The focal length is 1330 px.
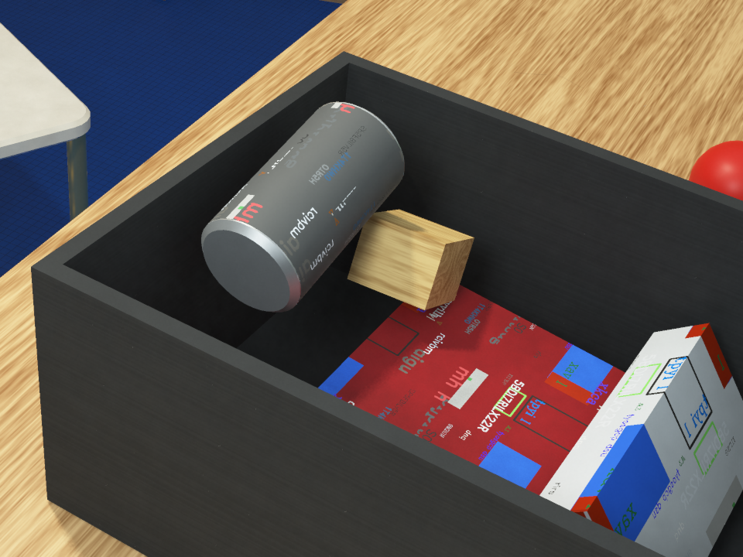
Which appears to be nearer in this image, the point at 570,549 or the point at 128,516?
the point at 570,549

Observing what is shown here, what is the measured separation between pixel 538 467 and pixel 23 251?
1.801 metres

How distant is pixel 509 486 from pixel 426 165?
34.3cm

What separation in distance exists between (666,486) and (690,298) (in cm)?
14.1

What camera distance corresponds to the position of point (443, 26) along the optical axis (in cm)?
130.7

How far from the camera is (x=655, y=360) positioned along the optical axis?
790mm

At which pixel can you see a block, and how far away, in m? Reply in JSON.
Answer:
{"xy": [410, 258], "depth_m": 0.793}

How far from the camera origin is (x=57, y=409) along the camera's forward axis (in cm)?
72.1

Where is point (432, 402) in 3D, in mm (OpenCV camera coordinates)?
(35, 71, 766)

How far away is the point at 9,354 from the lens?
2.853 ft

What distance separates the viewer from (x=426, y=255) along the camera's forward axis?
2.586 ft

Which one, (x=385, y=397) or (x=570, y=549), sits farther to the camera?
(x=385, y=397)

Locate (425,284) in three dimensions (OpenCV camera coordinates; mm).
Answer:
(32, 3, 790)

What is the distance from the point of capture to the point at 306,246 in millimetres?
723

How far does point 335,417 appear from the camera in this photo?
60.6cm

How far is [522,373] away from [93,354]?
0.861ft

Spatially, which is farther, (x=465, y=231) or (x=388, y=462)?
(x=465, y=231)

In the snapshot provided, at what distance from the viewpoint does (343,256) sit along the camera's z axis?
96.1 cm
